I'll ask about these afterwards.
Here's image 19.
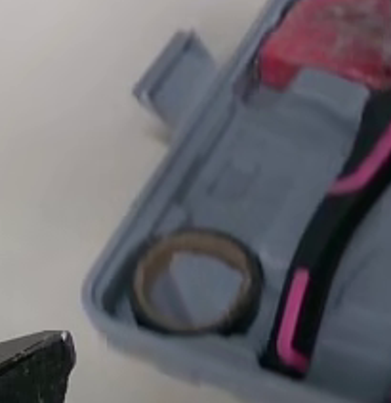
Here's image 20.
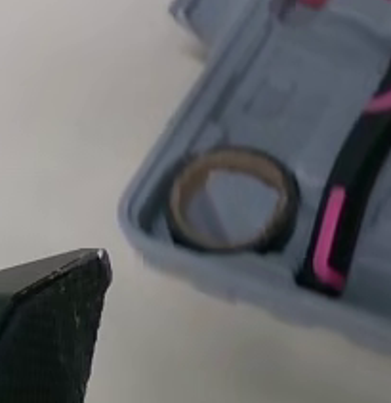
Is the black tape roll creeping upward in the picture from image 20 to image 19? No.
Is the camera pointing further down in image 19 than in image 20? No.
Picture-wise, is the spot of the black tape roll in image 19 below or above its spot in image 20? Below.
